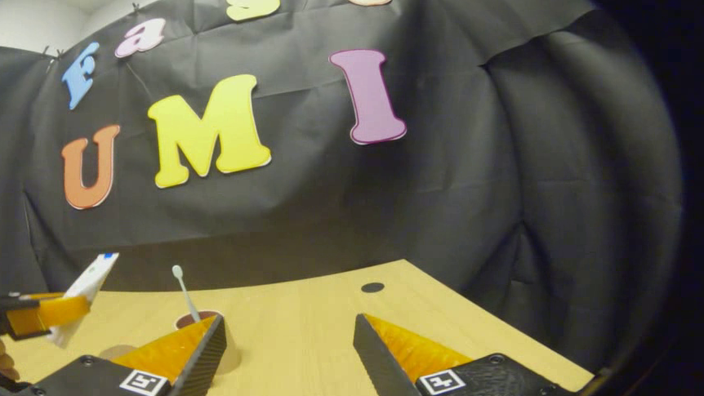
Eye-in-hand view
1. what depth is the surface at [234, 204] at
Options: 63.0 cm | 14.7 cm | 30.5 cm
63.0 cm
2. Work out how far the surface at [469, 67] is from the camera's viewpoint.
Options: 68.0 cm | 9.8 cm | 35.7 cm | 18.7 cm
68.0 cm
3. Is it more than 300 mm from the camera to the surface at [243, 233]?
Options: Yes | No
Yes
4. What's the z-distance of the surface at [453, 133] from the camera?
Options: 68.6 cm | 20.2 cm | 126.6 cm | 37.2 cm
68.6 cm
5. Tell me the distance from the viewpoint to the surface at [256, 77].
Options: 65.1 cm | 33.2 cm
65.1 cm
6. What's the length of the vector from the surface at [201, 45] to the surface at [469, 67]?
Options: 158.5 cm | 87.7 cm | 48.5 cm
87.7 cm
